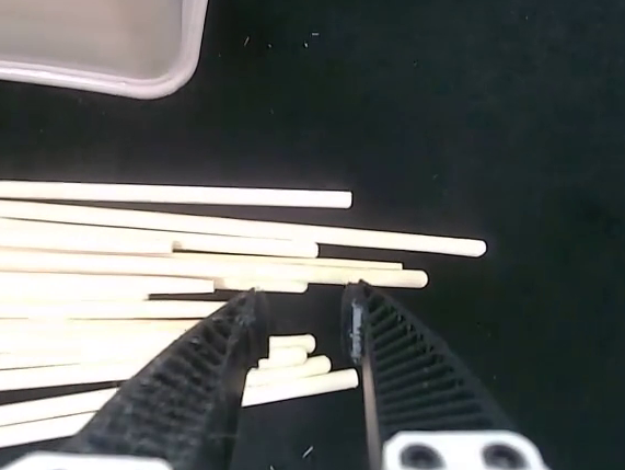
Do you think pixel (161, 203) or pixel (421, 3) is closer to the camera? pixel (161, 203)
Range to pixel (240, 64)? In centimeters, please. approx. 18 cm
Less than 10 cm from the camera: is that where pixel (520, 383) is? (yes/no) no
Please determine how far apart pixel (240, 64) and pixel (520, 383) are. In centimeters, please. approx. 15 cm
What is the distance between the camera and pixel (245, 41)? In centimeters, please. approx. 18 cm
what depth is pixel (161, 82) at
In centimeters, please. approx. 17 cm
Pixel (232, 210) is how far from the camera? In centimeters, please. approx. 17 cm
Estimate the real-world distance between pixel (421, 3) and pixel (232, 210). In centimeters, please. approx. 11 cm
